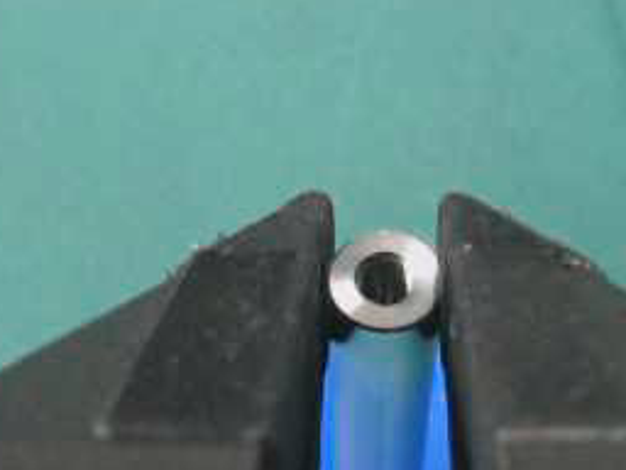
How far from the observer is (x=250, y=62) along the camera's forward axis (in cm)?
30.7

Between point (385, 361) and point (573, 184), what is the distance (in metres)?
0.159

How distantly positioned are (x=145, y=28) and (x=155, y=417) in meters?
0.220

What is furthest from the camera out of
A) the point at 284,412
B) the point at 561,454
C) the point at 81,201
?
the point at 81,201

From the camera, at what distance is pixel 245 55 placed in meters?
0.309

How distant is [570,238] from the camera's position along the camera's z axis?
286 mm

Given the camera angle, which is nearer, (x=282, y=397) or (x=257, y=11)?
(x=282, y=397)

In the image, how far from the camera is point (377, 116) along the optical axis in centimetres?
30.0

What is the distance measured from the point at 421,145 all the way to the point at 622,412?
199 mm

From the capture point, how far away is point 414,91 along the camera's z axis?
30.3cm

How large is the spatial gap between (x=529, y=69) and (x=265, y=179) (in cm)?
5.7

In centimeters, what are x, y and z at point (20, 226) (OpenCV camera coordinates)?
(-5.2, -0.2, 28.9)

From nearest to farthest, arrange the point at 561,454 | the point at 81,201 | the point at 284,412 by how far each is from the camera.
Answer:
the point at 561,454 < the point at 284,412 < the point at 81,201

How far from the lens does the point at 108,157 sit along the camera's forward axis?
296 millimetres

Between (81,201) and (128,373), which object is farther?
(81,201)

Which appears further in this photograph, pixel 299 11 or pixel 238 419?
pixel 299 11

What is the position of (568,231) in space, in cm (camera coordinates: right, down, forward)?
(4.6, -0.1, 28.7)

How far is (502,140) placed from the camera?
297mm

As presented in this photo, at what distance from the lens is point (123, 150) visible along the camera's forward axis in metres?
0.297

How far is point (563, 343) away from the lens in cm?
11.1

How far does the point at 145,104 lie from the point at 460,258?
17.9 cm

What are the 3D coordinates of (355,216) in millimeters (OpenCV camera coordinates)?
(8, -3, 289)
